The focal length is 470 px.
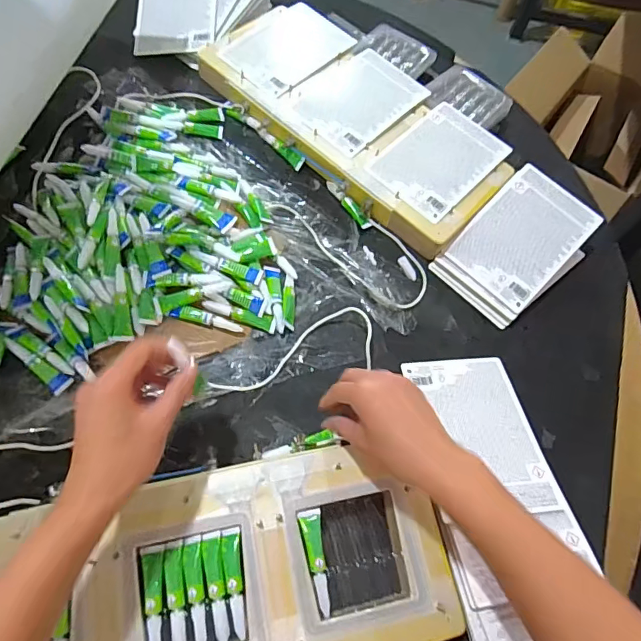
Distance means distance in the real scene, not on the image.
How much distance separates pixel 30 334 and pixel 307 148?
38.2cm

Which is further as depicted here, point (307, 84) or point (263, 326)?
point (307, 84)

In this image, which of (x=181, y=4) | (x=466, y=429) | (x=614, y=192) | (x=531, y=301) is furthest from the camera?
(x=614, y=192)

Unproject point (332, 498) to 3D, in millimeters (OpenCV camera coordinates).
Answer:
(10, 159, 423)

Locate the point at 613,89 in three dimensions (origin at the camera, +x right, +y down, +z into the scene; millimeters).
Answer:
(825, -651, 1330)

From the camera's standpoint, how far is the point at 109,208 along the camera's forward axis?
1.728ft

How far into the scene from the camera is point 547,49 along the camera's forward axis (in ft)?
4.240

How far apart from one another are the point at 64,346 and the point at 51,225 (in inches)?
5.80

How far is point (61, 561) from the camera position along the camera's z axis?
0.949 feet

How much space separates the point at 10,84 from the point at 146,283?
0.211 metres

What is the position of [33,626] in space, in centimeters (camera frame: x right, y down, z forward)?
(-16.7, 17.8, 27.5)

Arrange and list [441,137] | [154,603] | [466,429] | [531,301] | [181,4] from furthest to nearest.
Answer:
[181,4]
[441,137]
[531,301]
[466,429]
[154,603]

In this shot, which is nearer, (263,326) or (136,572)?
(136,572)

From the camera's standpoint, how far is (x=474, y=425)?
18.60 inches

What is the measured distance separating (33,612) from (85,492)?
0.069 metres

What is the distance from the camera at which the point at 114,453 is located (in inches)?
12.54

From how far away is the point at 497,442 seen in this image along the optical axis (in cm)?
46.4

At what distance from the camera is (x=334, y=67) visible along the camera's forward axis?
0.643 meters

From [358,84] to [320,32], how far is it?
11.1cm

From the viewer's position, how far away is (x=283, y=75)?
0.632m

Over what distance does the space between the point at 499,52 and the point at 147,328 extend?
200.7 centimetres

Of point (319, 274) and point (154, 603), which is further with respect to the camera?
point (319, 274)

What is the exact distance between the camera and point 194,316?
0.504 metres
